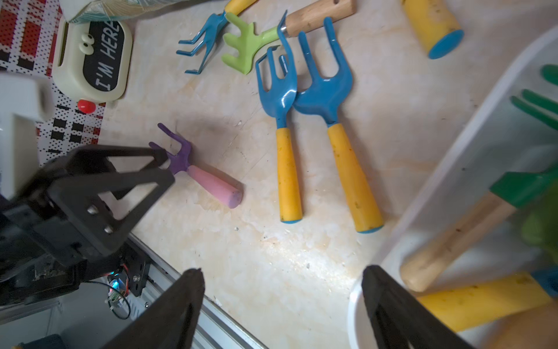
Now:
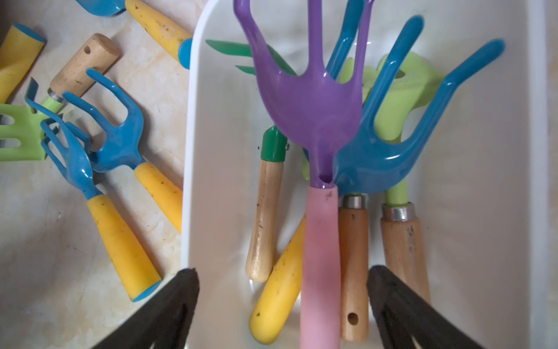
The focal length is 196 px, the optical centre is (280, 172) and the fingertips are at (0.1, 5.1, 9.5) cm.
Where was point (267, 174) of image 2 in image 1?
[496, 212]
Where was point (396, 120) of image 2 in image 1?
out of view
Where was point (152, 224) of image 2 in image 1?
[312, 172]
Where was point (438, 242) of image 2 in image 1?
out of view
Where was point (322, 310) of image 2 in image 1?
out of view
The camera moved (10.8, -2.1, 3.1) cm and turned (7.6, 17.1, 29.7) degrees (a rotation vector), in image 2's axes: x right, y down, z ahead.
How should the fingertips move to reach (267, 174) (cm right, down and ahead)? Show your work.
Match in image 1: (496, 212)
Lens distortion: small
Corrected for the turn = (496, 212) rotated by (-7.6, -17.1, -29.7) degrees = (397, 151)
Parallax in x = 397 - 267 = 130 px
Pixels from centre = 397 - 280 = 117 px
Depth = (focal length * move right - pixels from centre * move ahead) / parallax = (196 * 10.8 - 117 * 3.1) / 130 = (2116.8 - 362.7) / 130 = 1754.1 / 130 = 13.5 cm
Right of the camera = (x - centre x) * depth / focal length = (267 - 280) * 13.5 / 196 = -0.9 cm
Down from the camera = (y - centre y) * depth / focal length = (174 - 172) * 13.5 / 196 = 0.1 cm
Offset = (right, down, depth) - fingertips = (-0.9, 0.1, 13.5) - (0.1, 5.1, 9.5) = (-1.0, -5.0, 4.0) cm
If I closed now, would that point be between the fingertips? no
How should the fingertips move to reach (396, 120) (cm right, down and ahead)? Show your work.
Match in image 1: out of view, so can't triangulate
Estimated depth ≈ 13.9 cm
Right of the camera ≈ 8.3 cm
Down from the camera ≈ -3.4 cm
Offset = (right, down, depth) - fingertips = (8.3, -3.4, 13.9) - (0.1, 5.1, 9.5) = (8.2, -8.5, 4.4) cm
If I closed now, would that point be between the fingertips? no
